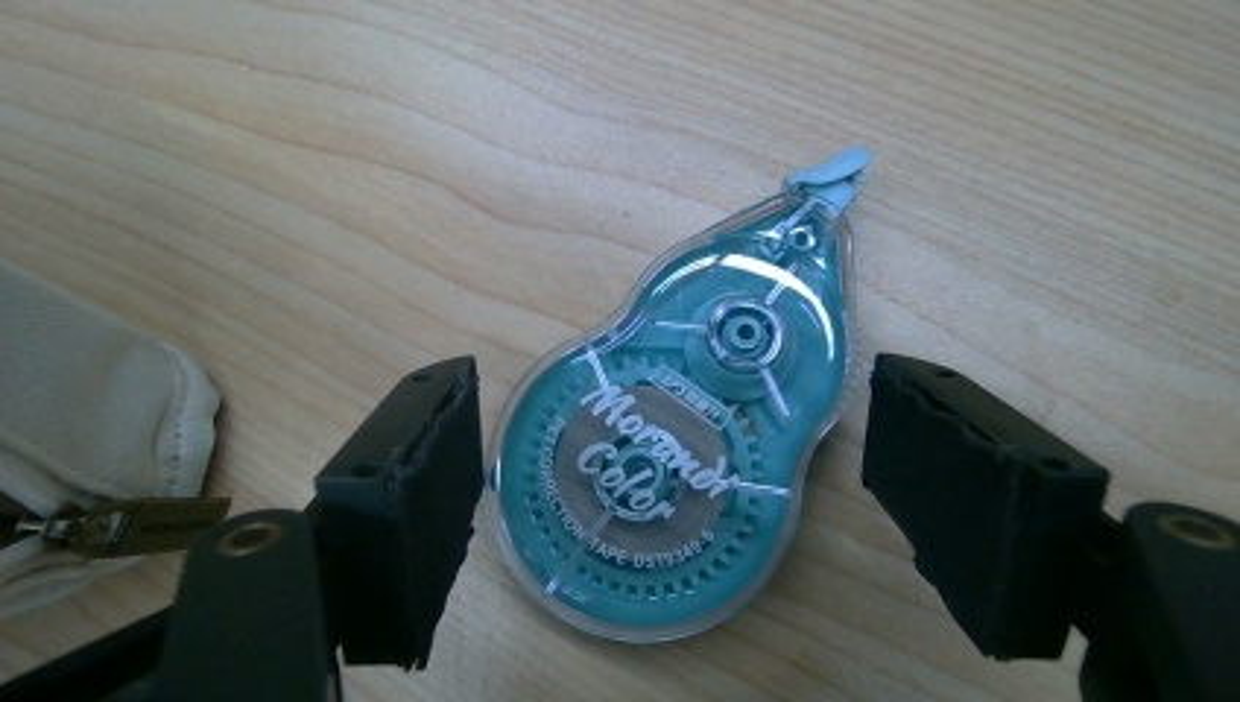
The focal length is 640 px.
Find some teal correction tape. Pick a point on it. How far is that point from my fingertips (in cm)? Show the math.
Where the fingertips would meet: pixel (669, 387), depth ≈ 11.2 cm
Teal correction tape: pixel (679, 475), depth ≈ 10.1 cm
Ahead = object depth - fingertip depth = 10.1 - 11.2 = -1.1 cm
Right of the fingertips ≈ 0.1 cm
Down from the fingertips ≈ 1.3 cm
Straight-line distance = √(ahead² + right² + down²) = √((-1.1)² + 0.1² + 1.3²) = 1.7 cm
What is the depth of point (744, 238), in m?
0.110
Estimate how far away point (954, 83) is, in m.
0.127
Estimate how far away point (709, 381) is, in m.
0.106
